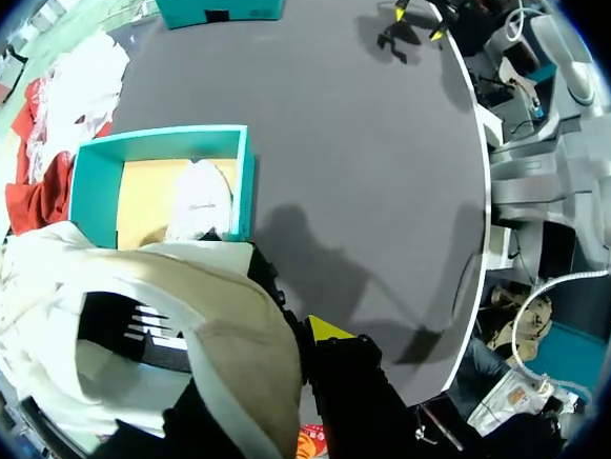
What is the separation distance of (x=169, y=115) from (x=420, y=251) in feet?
1.967

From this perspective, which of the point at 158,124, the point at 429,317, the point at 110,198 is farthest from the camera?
the point at 429,317

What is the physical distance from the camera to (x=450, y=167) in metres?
0.452

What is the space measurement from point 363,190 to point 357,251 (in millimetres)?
117

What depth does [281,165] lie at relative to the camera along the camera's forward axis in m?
0.388

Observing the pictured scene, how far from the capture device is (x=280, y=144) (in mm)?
386

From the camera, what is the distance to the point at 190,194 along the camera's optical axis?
0.297m

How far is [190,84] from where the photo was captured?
13.75 inches

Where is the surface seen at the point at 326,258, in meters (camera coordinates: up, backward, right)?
(-0.053, -0.406, 0.039)

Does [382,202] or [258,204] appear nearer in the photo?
[258,204]

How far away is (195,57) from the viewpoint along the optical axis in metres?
0.345

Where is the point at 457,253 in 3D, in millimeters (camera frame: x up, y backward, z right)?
(-56, -463, 384)

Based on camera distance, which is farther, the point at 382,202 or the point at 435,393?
the point at 435,393

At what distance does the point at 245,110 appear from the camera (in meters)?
0.372

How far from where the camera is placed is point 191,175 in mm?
297

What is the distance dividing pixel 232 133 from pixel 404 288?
435 millimetres

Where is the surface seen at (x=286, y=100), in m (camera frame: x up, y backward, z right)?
(0.253, -0.384, -0.035)

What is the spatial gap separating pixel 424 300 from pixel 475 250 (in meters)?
0.220

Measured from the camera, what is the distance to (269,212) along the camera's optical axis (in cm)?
38.7

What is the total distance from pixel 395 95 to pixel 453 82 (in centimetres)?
28.6

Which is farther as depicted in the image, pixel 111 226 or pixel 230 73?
pixel 230 73

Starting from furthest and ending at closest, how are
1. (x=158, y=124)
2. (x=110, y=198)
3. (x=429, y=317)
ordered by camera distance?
(x=429, y=317) → (x=158, y=124) → (x=110, y=198)

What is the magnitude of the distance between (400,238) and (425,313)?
8.05 inches
